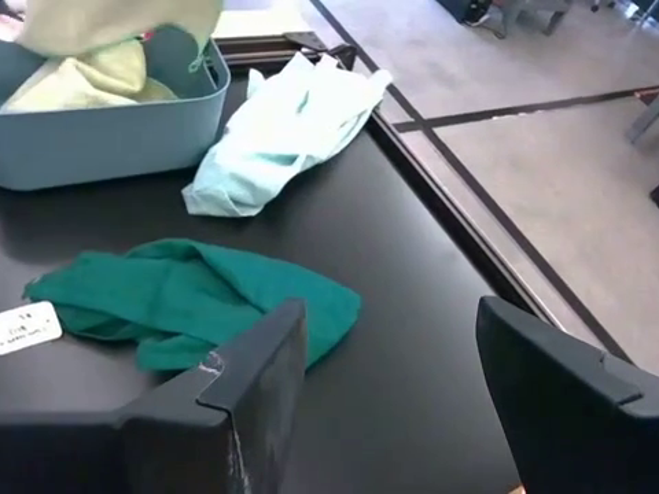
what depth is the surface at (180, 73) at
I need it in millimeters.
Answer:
613 mm from the camera.
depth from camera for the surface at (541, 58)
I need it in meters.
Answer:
3.173 m from the camera.
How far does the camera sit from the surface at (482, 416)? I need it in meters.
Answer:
About 0.460 m from the camera.
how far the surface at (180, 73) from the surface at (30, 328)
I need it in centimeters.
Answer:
It comes to 37.1 cm.
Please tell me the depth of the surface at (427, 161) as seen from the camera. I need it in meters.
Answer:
Estimated at 2.110 m.
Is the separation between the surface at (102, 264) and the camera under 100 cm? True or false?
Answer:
true
